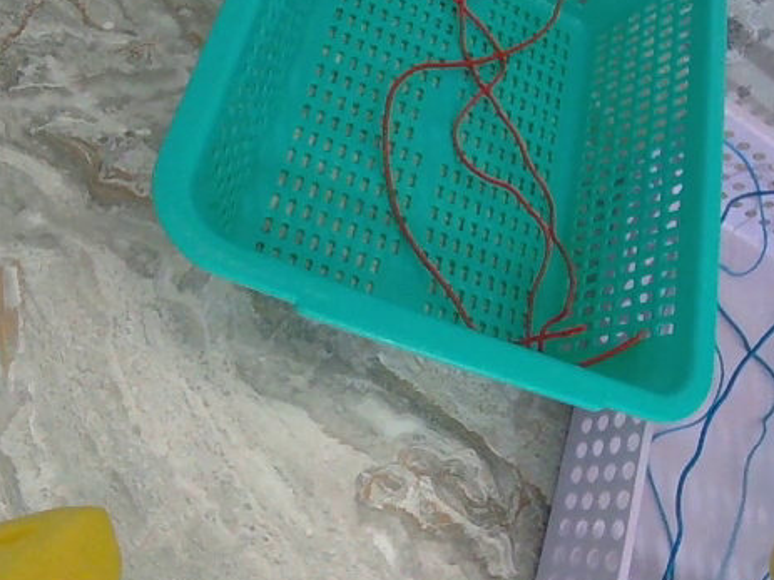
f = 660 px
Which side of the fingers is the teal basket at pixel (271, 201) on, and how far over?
Left by 9.3 centimeters.
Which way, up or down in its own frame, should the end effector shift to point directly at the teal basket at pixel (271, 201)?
Down.
